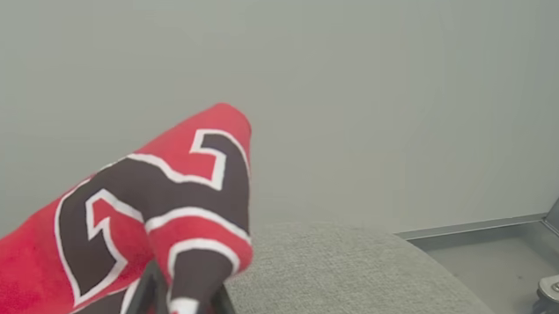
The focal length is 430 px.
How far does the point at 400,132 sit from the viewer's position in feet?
2.00

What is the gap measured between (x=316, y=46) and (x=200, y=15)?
0.13 m

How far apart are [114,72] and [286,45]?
0.18 metres

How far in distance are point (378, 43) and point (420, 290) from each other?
32.7cm

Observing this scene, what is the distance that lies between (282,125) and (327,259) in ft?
0.94

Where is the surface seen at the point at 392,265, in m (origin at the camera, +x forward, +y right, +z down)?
(0.280, 0.067, 0.067)

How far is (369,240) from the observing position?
301 millimetres

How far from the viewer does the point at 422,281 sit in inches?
10.74

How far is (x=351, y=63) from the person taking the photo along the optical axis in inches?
20.81

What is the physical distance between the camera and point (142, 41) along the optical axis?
42.4 cm

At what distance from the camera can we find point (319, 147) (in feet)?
1.91

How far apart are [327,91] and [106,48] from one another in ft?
0.82

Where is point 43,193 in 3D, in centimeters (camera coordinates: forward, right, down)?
(45.7, -26.8, 3.7)

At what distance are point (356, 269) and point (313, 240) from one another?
34 millimetres

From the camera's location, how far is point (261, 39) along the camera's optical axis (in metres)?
0.47

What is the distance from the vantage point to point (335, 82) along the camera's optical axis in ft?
1.75

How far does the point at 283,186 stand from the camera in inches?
23.44

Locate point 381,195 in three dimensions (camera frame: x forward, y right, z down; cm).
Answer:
(67.0, 14.1, 5.8)
